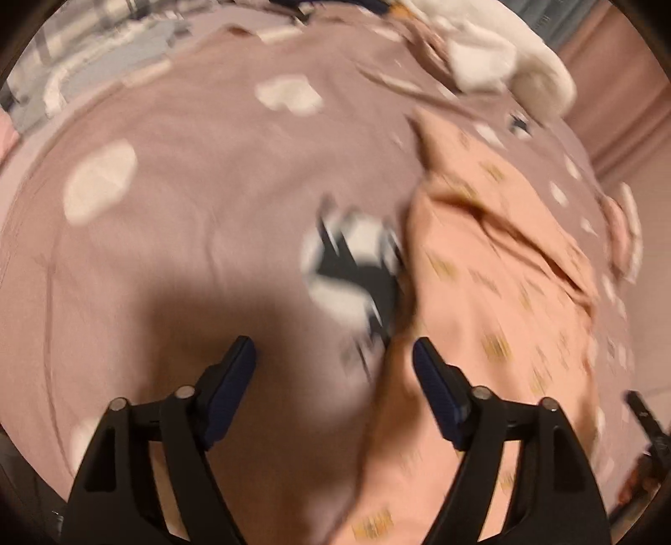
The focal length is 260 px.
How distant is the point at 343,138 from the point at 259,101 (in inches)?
3.31

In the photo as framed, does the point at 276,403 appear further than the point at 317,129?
No

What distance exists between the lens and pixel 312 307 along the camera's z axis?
0.440ft

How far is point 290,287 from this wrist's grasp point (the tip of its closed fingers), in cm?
3.7

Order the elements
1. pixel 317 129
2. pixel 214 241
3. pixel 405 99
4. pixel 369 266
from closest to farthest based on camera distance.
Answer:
pixel 214 241
pixel 369 266
pixel 317 129
pixel 405 99

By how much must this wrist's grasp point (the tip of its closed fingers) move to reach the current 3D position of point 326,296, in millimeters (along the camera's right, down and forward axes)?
(-5, -23, 9)

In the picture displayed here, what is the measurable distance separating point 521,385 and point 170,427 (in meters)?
0.23

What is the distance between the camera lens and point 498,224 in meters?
0.18

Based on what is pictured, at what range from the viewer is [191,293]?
0.12 meters

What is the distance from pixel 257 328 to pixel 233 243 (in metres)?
0.05

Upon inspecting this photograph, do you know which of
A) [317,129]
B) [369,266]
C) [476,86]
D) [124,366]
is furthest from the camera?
[476,86]

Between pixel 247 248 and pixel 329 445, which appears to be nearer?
pixel 329 445

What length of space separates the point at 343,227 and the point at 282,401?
0.352ft

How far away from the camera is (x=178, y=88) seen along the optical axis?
162 mm

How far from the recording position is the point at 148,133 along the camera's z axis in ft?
0.45

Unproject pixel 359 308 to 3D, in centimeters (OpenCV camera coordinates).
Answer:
(1.3, 1.9, 14.3)

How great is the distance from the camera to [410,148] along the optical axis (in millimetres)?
207

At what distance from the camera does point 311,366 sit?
12.2 centimetres

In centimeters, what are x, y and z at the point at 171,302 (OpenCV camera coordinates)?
(-8.2, 1.5, 11.0)

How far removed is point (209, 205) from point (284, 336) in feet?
0.29

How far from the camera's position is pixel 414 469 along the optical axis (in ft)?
0.35

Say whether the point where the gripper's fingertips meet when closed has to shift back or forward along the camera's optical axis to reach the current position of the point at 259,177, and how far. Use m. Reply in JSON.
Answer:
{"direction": "forward", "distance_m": 0.024}

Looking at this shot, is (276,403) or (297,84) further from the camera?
(297,84)

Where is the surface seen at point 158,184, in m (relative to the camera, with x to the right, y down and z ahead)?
(-0.113, -0.057, 0.128)

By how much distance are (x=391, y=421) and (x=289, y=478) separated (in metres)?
0.06

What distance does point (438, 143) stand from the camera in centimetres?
19.8

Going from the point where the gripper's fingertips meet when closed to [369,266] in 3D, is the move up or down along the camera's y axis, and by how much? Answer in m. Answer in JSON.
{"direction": "up", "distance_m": 0.039}
